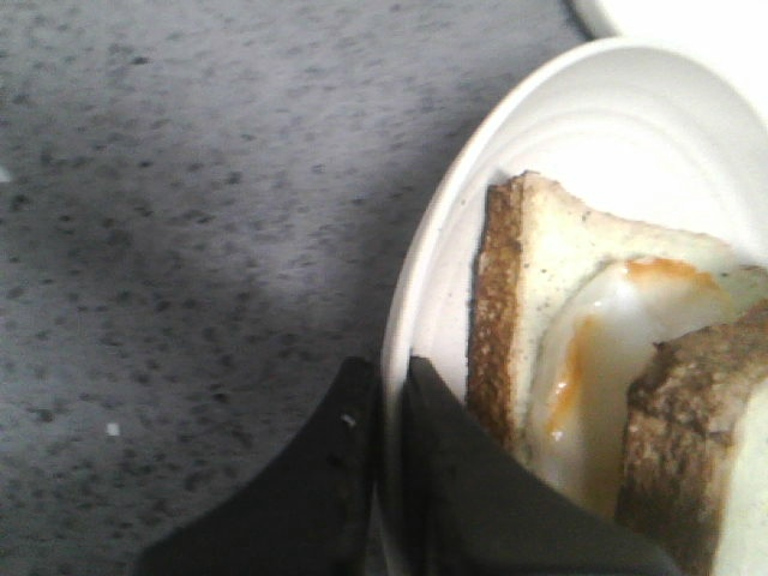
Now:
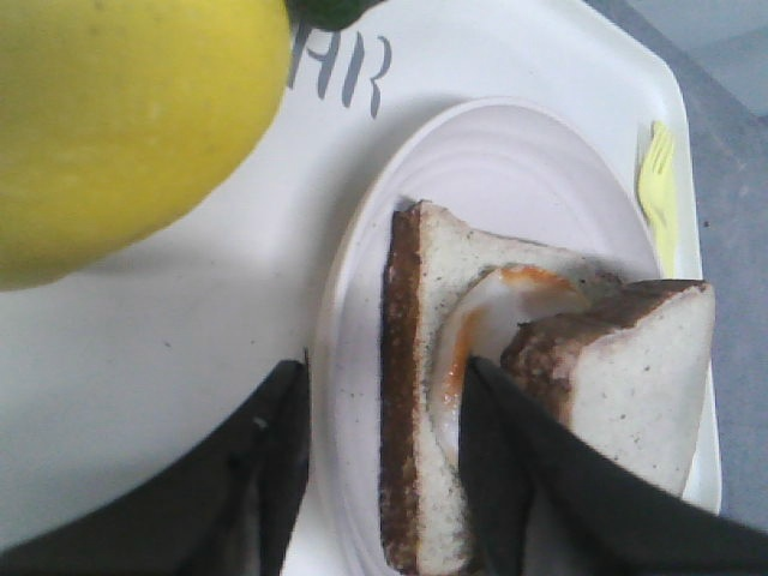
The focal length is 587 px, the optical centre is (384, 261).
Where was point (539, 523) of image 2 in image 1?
on the gripper
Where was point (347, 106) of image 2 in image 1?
out of view
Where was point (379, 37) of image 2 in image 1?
out of view
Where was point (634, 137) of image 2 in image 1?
out of view
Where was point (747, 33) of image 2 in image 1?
out of view
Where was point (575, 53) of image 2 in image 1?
out of view
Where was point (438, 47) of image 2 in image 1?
out of view
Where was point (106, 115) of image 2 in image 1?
out of view
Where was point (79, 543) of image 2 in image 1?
on the gripper
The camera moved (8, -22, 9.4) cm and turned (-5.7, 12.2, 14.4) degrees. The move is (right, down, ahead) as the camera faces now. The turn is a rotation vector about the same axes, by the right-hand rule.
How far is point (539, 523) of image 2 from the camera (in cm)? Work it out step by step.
Same point in image 1: it moves with the camera, so can't triangulate
Depth by eye ~ 7.6 cm
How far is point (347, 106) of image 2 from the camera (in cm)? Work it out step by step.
Same point in image 1: out of view, so can't triangulate
Depth by eye ~ 19.1 cm
